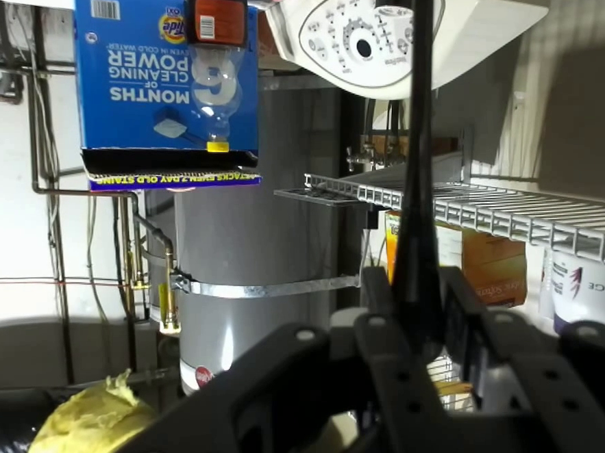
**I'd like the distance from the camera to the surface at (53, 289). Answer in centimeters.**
Estimated at 189.6 cm.

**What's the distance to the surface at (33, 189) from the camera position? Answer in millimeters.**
About 1831 mm.

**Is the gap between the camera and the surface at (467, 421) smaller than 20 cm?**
yes

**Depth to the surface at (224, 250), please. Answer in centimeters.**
120.4 cm, roughly.

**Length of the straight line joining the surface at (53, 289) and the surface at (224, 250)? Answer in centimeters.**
The distance is about 102.4 cm.

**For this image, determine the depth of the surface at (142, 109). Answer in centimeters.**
Somewhere near 79.8 cm.

